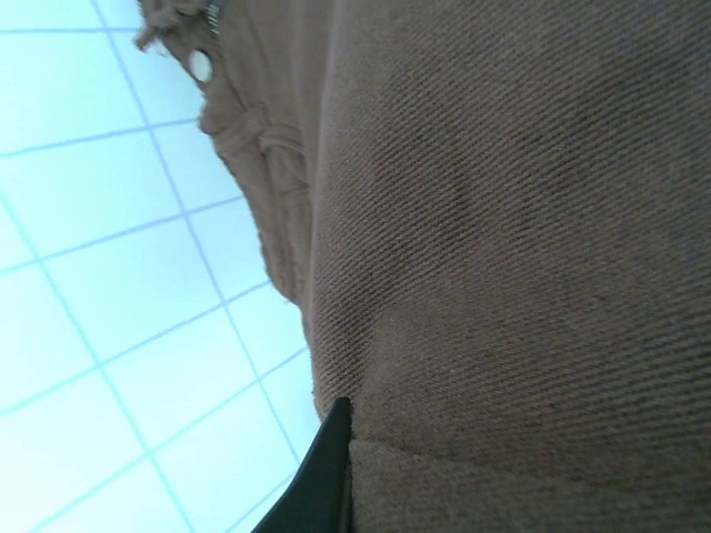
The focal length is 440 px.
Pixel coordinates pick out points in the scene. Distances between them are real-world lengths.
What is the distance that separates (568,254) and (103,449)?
11.39 inches

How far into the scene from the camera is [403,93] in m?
0.08

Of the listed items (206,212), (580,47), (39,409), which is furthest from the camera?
(206,212)

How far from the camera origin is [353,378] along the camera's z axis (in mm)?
90

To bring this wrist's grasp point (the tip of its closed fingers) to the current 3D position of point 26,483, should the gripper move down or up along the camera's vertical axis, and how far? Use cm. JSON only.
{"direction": "down", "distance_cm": 8.3}

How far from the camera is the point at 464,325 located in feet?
0.24

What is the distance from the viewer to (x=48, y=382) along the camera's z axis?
0.814 ft

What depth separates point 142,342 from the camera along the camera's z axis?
284 millimetres

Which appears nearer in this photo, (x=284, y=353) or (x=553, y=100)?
(x=553, y=100)

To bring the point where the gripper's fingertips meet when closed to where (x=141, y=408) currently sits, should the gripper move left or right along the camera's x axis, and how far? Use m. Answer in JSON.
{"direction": "left", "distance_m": 0.138}

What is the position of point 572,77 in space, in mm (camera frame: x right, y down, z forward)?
(35, -31, 68)

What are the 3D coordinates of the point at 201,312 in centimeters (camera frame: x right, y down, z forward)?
(-11.0, 3.0, 31.3)

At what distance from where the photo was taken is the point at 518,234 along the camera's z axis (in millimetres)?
73

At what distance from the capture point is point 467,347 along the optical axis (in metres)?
0.07

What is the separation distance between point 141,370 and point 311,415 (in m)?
0.14

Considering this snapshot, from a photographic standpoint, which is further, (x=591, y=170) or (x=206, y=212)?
(x=206, y=212)

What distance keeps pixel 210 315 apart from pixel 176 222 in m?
0.07

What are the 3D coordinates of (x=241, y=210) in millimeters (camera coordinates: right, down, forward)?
(-89, -48, 346)

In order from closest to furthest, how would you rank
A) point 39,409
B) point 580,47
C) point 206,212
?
point 580,47, point 39,409, point 206,212

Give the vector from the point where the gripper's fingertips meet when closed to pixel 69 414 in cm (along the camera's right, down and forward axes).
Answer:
(-16.8, 5.1, 15.7)

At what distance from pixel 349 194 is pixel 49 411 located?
252 mm

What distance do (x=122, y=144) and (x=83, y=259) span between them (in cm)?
8.3

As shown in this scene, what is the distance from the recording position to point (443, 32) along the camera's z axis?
0.259 ft

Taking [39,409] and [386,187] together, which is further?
[39,409]

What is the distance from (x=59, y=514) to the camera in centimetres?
24.2

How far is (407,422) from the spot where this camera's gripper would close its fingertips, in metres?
0.03
